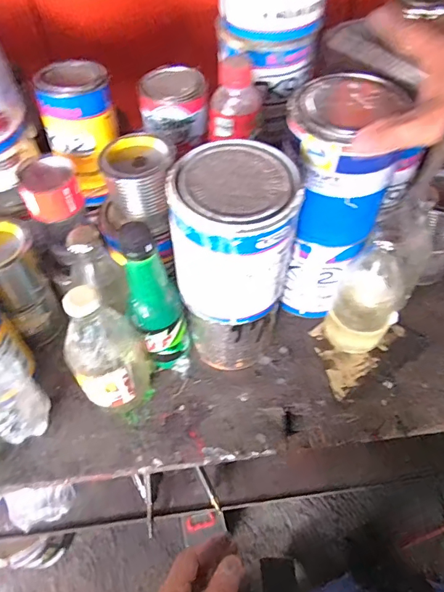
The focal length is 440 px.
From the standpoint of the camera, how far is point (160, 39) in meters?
0.86

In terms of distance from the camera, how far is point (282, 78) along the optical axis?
0.47 meters

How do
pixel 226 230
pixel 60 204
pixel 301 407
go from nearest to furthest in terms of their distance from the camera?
pixel 226 230 < pixel 60 204 < pixel 301 407

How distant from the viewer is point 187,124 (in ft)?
1.62

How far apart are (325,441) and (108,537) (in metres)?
1.00

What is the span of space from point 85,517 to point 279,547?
21.93 inches

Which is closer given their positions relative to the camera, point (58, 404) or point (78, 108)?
point (78, 108)

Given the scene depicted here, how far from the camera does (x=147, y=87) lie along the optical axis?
479 mm

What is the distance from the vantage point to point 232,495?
972 mm

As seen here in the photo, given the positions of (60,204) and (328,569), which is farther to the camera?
(328,569)

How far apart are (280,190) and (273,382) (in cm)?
24.3

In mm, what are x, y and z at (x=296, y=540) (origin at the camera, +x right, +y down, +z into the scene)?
(206, 677, 1217)

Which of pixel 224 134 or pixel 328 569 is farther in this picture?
pixel 328 569

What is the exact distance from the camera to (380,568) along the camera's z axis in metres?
1.21

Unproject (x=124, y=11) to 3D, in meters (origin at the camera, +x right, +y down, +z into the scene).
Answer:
(-0.181, -0.530, 0.819)

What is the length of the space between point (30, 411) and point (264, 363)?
0.26 metres

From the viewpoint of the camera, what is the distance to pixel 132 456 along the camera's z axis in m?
0.45

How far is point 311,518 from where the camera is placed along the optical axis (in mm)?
1243

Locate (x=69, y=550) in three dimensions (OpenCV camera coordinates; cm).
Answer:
(-41.0, 68.8, 118.7)

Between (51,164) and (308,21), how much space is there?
29.2cm

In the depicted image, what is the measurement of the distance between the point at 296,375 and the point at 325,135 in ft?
0.87

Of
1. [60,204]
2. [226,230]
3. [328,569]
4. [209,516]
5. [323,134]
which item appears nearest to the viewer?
[226,230]

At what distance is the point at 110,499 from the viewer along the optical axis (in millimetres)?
968
